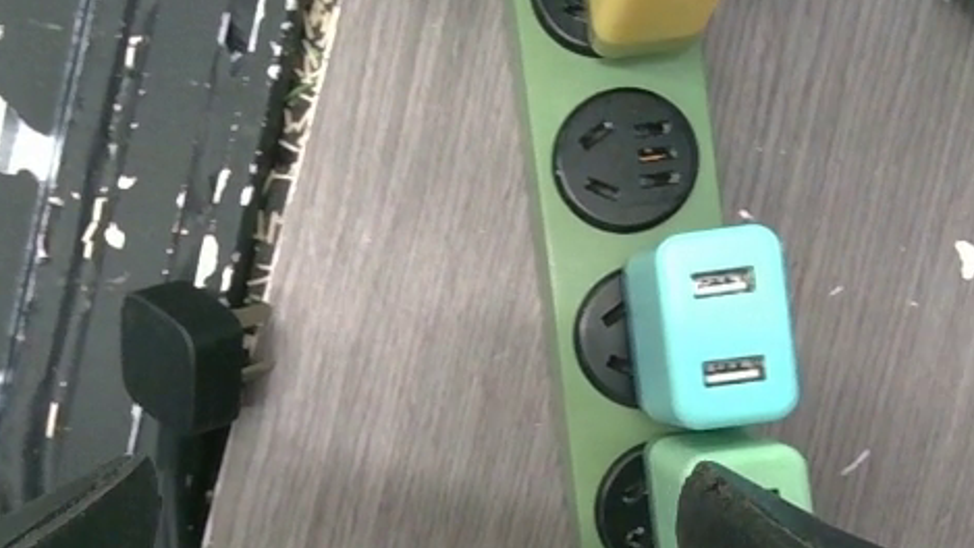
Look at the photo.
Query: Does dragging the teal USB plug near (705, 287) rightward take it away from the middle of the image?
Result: yes
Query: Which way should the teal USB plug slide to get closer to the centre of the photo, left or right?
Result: left
